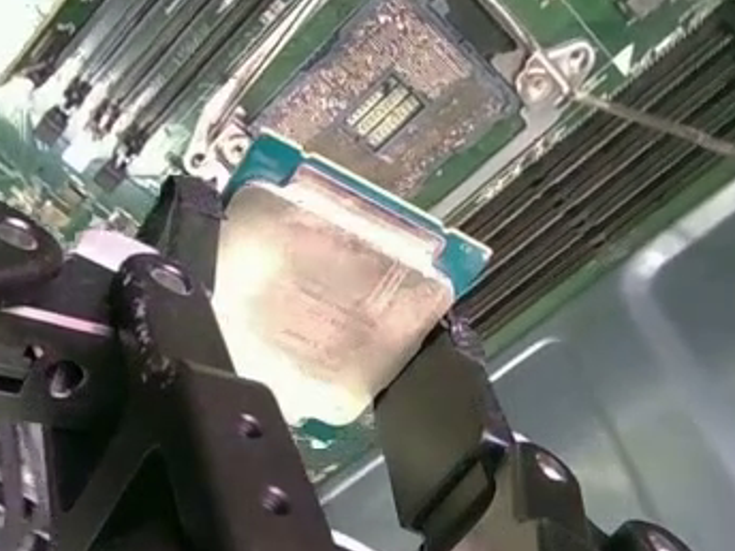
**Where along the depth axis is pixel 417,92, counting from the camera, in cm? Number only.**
24.4

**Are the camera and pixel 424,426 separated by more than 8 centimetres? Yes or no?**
Yes

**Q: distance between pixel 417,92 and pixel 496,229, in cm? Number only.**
5.2

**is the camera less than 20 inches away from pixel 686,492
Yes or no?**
Yes

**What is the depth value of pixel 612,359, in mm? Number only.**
260

